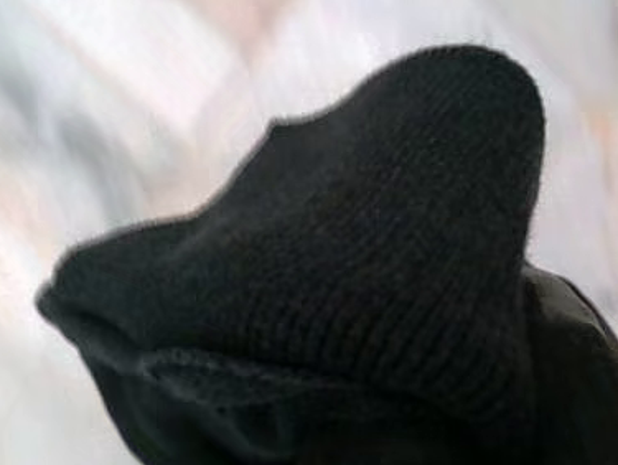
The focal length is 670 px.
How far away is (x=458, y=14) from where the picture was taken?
73.3cm

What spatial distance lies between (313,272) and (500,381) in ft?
0.06

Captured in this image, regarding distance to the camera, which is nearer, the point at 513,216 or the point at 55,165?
the point at 513,216

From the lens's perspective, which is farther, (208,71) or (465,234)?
(208,71)

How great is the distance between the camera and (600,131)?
70.2cm

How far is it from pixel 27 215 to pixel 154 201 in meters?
0.13

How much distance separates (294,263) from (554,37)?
74.9 cm

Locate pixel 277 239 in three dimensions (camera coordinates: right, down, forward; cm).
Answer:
(-0.3, 0.1, 6.2)

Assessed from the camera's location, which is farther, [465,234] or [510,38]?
[510,38]

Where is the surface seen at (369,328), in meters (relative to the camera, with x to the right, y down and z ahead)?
(0.005, 0.008, 0.054)

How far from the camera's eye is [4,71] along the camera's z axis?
0.76 m

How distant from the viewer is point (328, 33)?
2.422ft

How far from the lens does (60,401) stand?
0.67 meters

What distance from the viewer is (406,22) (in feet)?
2.41

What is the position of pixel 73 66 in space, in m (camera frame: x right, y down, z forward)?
(-0.251, -0.176, 0.752)

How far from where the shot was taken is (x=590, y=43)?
28.44 inches

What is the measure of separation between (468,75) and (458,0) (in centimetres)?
71.9

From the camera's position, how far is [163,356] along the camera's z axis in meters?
0.07

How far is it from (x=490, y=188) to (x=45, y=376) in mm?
688

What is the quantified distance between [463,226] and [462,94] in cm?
1.7

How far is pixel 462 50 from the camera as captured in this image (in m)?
0.07
